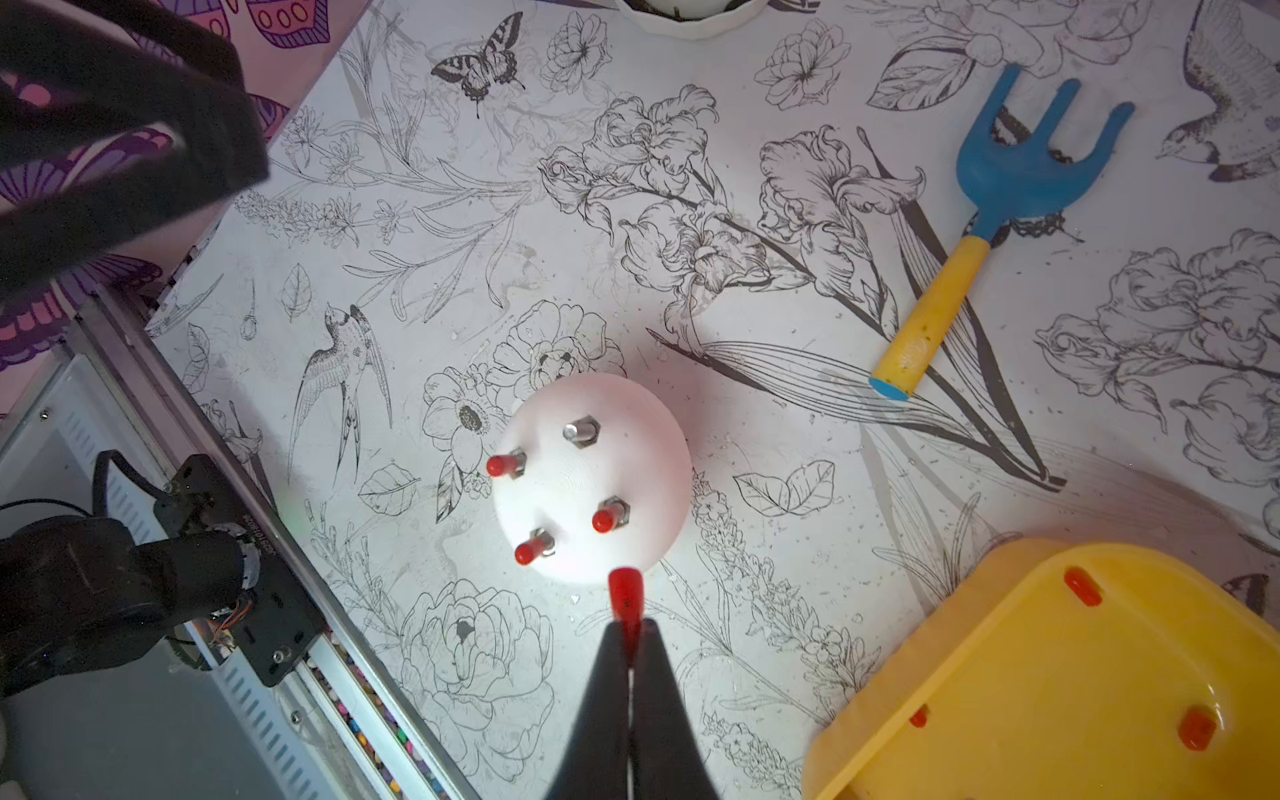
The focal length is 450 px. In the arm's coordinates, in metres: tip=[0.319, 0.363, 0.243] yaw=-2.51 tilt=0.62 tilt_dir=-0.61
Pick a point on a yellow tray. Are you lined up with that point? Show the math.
Yellow tray: pixel (1047, 690)
Spot straight below the gripper: (702, 510)
Gap right in the image ~ 0.200 m
Gap up in the image ~ -0.091 m
Image right, in the arm's axes = (cos(yaw), sin(yaw)) = (cos(-2.51), sin(-2.51)) = (-0.807, -0.590)
Image up, in the arm's axes = (-sin(yaw), cos(yaw)) = (0.590, -0.807)
Move = gap right * image right + gap up * image up = 0.200 * (-0.807, -0.590) + (-0.091) * (0.590, -0.807) = (-0.215, -0.045) m
Goal = tip + move = (0.319, 0.363) + (-0.215, -0.045) = (0.104, 0.318) m
Distance to move = sqrt((-0.215)**2 + (-0.045)**2) = 0.220 m
Lined up (within 0.02 m)? 0.220 >= 0.02, so no
